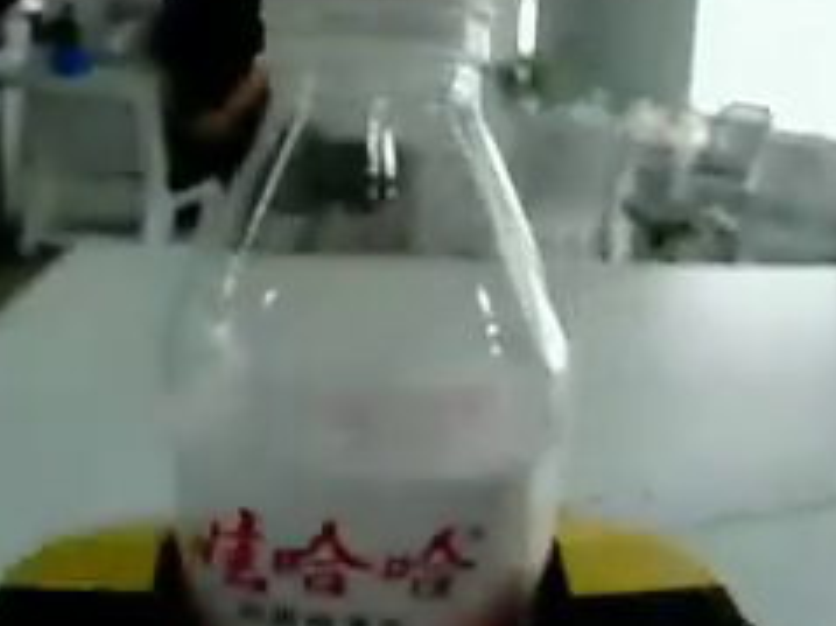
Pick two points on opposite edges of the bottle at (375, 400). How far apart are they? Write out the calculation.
Physical span ~ 4.6 cm
Endpoints: (173, 400), (564, 400)
Span in pixels = 564 - 173 = 391 px
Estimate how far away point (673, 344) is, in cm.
70.3
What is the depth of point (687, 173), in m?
2.81
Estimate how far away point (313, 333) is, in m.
0.08
